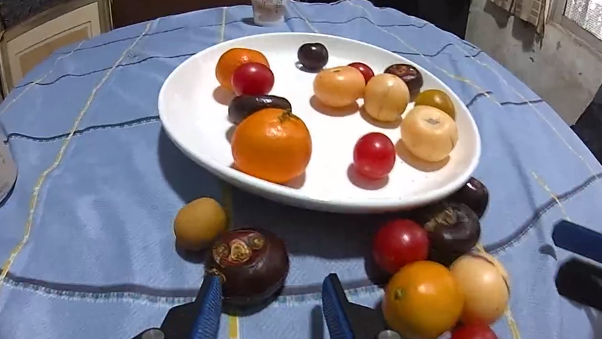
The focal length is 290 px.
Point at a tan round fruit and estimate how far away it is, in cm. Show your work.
Position in the image: (200, 221)
Endpoints: (178, 245), (218, 203)
Size in pixels = √((218 - 178)² + (245 - 203)²) = 58 px
True size ≈ 3.1 cm
Depth = focal length × true size / size in pixels = 290 × 3.1 / 58 = 15.5 cm
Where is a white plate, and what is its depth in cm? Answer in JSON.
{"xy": [192, 103], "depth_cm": 22.3}
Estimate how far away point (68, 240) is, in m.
0.156
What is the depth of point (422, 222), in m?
0.152
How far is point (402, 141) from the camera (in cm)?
20.9
